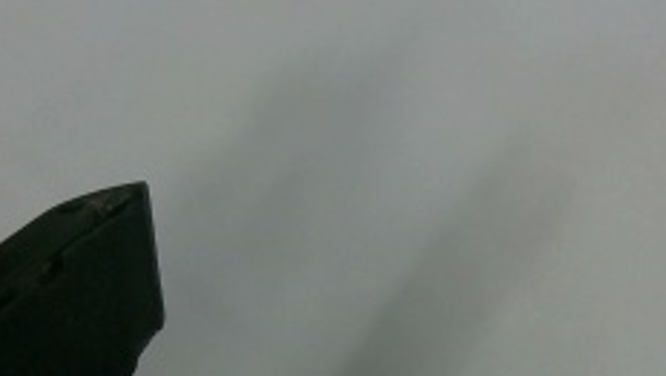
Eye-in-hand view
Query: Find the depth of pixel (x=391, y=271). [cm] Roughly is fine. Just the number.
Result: 23
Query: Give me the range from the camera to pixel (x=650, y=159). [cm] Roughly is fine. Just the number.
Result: 23
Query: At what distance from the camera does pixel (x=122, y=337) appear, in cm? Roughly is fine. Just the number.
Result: 8
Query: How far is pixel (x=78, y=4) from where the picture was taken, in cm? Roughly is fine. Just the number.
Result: 28
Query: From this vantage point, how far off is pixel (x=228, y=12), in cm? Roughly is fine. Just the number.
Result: 28
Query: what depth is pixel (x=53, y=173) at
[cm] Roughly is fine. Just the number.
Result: 26
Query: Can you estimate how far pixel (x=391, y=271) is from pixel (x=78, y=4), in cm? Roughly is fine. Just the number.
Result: 18
